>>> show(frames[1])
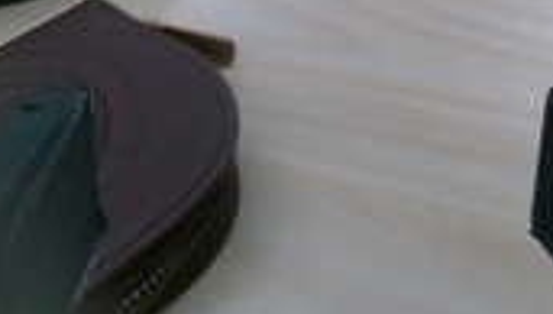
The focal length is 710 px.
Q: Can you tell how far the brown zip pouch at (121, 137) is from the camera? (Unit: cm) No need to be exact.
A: 17 centimetres from the camera.
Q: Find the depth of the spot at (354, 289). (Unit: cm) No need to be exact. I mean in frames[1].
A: 17 centimetres.
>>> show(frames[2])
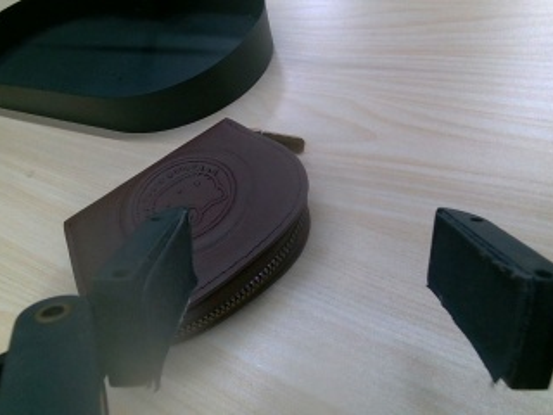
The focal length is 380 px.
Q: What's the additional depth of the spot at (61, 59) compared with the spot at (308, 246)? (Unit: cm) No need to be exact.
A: 17 centimetres more distance.
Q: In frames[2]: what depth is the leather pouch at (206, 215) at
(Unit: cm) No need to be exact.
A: Maybe 16 centimetres.
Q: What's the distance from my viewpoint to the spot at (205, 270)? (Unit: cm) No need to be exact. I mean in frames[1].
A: Close to 17 centimetres.
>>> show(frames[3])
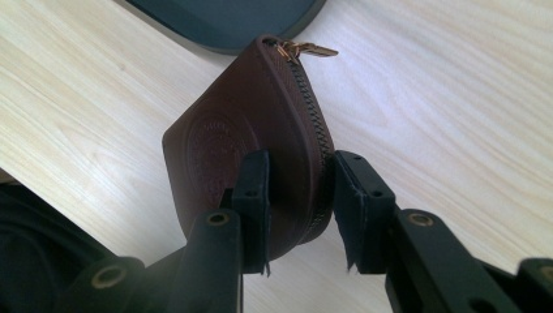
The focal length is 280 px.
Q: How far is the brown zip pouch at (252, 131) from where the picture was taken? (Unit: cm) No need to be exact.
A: Roughly 11 centimetres.
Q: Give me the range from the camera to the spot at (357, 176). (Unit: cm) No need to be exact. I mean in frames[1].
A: It's about 19 centimetres away.
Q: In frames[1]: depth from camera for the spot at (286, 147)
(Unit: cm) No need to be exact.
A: I'd say 20 centimetres.
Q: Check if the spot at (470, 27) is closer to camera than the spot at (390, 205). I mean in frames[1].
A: no
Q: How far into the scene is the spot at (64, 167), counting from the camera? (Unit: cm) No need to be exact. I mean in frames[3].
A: Its depth is about 26 centimetres.
